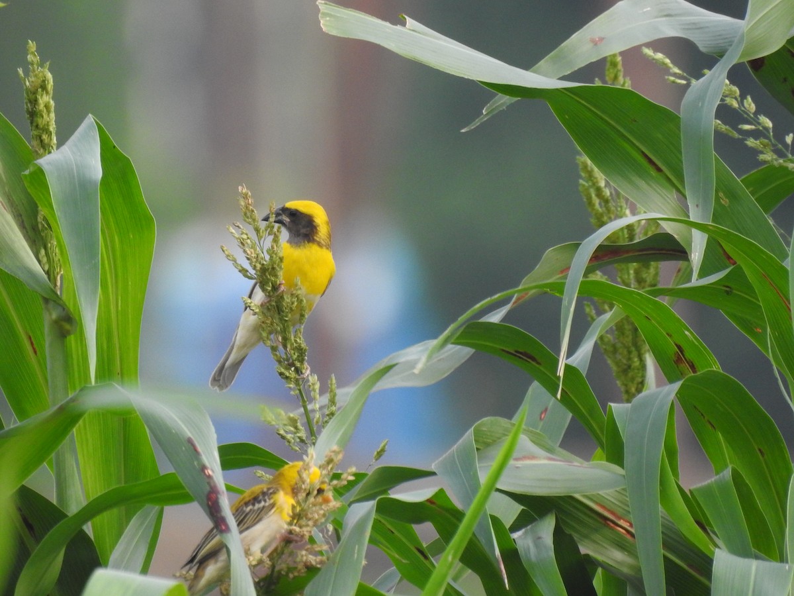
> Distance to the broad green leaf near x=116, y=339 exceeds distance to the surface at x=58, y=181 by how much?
11.9 cm.
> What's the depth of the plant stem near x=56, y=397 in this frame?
85.2 cm.
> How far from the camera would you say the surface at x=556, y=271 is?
89.9 cm.
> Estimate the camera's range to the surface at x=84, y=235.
76.4 cm.
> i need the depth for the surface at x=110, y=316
88.3 cm.
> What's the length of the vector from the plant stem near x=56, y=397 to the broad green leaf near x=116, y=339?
6.2 cm.
